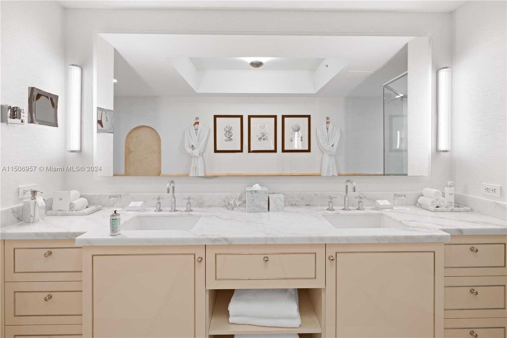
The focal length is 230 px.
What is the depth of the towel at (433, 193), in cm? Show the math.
Edge pixels: (422, 190), (442, 195)
Actual span ≈ 14.8 cm
Apparent span = √((442 - 422)² + (195 - 190)²) = 21 px
Distance = focal length × actual span / apparent span = 230 × 14.8 / 21 = 162.1 cm
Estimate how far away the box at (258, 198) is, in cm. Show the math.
Edge pixels: (256, 183), (256, 212)
Actual span ≈ 20.5 cm
Apparent span = 212 - 183 = 29 px
Distance = focal length × actual span / apparent span = 230 × 20.5 / 29 = 162.6 cm
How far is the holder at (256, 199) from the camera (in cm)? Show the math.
Edge pixels: (256, 183), (256, 212)
Actual span ≈ 20.5 cm
Apparent span = 212 - 183 = 29 px
Distance = focal length × actual span / apparent span = 230 × 20.5 / 29 = 162.6 cm
